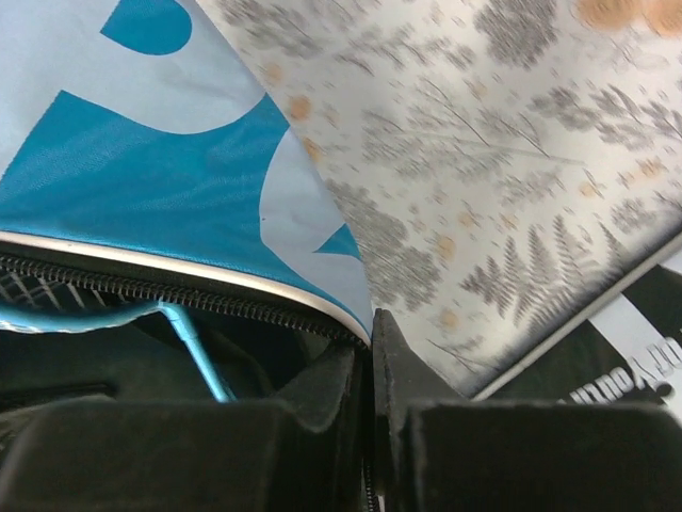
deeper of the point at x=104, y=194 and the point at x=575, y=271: The point at x=575, y=271
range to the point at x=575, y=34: 31 centimeters
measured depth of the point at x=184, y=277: 11 centimeters
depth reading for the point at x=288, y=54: 39 centimeters
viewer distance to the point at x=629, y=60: 30 centimeters
